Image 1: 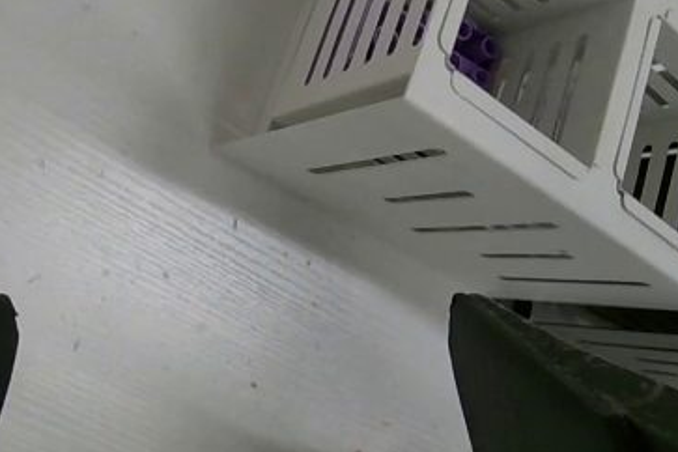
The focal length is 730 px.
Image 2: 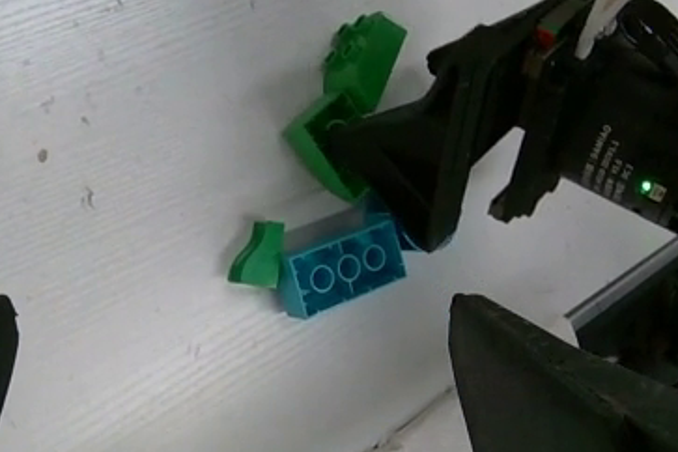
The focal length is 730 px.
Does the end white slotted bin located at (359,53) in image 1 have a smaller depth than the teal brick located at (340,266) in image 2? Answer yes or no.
yes
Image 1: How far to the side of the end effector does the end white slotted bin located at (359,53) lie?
0.044 meters right
